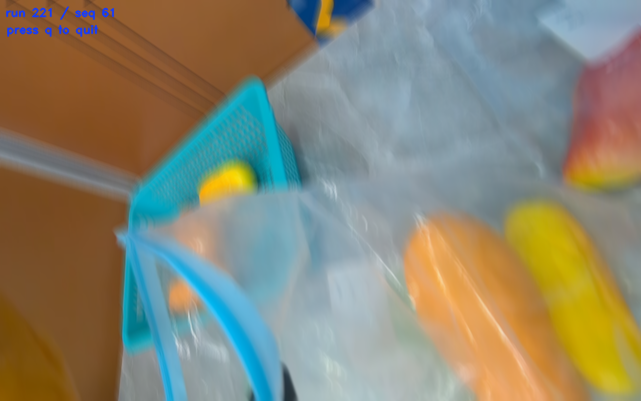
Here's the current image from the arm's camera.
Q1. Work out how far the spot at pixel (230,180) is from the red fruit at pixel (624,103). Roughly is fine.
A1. 16 inches.

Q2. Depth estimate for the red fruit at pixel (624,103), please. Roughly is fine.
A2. 10 inches.

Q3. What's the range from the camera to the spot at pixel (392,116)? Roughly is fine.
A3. 15 inches.

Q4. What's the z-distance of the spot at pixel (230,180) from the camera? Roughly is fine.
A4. 18 inches.

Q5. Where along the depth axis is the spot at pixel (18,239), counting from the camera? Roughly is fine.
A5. 21 inches.

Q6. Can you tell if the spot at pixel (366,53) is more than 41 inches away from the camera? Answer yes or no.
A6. No.

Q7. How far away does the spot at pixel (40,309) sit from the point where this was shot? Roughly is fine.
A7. 21 inches.

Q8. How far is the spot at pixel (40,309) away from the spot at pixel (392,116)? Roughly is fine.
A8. 29 inches.

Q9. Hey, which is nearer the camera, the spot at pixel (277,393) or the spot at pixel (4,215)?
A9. The spot at pixel (277,393).

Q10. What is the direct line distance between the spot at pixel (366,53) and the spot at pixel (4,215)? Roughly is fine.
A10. 29 inches.

